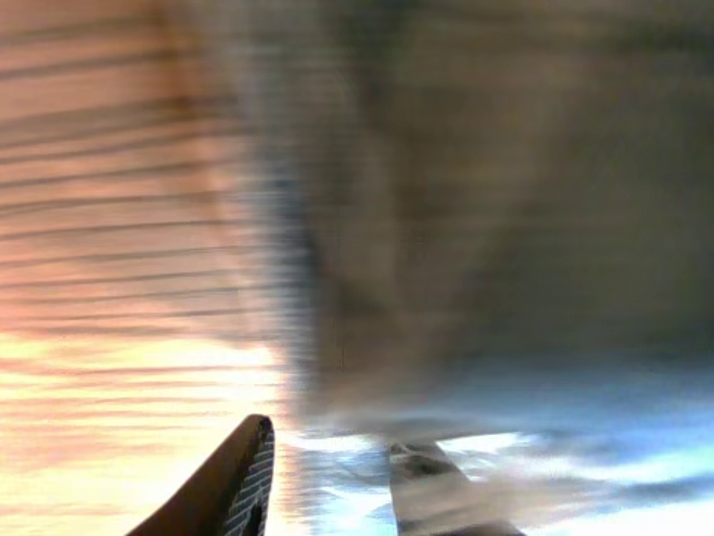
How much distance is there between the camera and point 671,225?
0.312 ft

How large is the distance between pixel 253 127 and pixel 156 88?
0.59 inches

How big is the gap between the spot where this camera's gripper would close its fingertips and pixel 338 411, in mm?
24

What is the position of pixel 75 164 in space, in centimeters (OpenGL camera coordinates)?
(-4.6, 1.7, -7.6)

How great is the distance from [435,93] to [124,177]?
0.171 feet

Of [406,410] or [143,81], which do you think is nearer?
[143,81]

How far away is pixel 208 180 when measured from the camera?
0.260 feet

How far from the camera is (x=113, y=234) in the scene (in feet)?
0.276

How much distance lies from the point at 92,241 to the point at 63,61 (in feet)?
0.103

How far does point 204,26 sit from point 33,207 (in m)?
0.044

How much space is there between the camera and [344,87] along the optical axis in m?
0.073

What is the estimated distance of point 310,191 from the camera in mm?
82

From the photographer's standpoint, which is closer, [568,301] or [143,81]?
[143,81]

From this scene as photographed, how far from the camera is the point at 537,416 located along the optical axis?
129mm

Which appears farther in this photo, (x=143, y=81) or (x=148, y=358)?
(x=148, y=358)

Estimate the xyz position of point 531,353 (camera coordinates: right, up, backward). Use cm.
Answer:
(4.0, -2.0, -11.4)

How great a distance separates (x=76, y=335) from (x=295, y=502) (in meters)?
0.083

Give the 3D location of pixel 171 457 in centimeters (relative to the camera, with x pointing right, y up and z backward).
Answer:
(-5.0, -5.1, -12.8)

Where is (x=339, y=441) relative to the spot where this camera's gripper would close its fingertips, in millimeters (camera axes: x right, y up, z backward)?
(1, -11, -31)

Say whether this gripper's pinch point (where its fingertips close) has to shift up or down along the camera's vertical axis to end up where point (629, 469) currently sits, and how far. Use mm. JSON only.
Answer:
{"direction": "down", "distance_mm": 28}

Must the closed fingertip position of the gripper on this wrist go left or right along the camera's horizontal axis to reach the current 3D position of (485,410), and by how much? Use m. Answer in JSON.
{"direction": "right", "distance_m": 0.038}

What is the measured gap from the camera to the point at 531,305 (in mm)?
105

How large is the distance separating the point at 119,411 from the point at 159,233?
0.183 feet

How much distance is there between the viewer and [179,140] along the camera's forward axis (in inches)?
2.94

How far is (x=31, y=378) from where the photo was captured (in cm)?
10.6
